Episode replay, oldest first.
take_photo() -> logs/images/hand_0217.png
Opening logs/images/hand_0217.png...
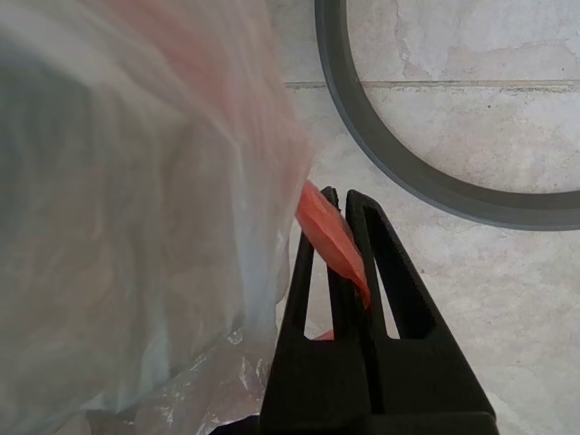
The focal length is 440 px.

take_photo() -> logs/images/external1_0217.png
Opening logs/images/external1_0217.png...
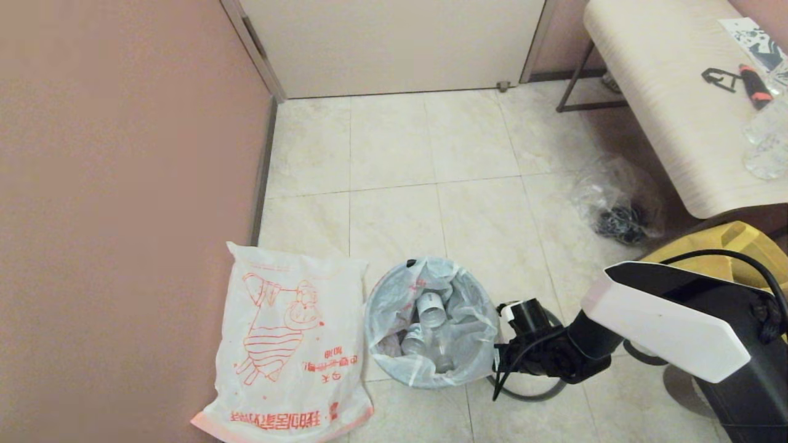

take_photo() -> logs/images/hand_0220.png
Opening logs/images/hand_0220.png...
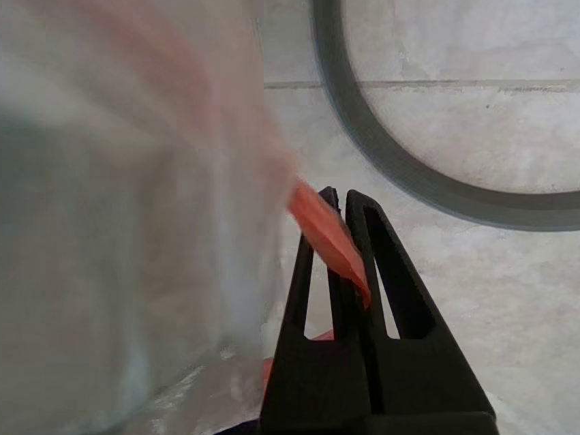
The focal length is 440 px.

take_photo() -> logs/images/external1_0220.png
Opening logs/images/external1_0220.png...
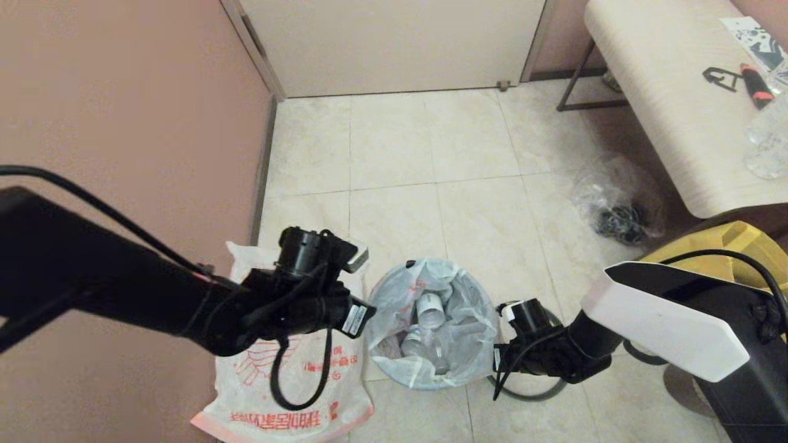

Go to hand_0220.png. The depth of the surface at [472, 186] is 27 centimetres.
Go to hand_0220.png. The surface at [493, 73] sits 23 centimetres from the camera.
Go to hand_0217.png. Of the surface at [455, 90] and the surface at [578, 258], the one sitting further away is the surface at [578, 258].
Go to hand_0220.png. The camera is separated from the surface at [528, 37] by 21 centimetres.
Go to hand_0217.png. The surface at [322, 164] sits 29 centimetres from the camera.
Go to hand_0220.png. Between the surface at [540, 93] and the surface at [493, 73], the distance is 3 centimetres.
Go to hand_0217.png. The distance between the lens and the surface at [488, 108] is 24 centimetres.
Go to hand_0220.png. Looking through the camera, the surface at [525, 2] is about 20 centimetres away.
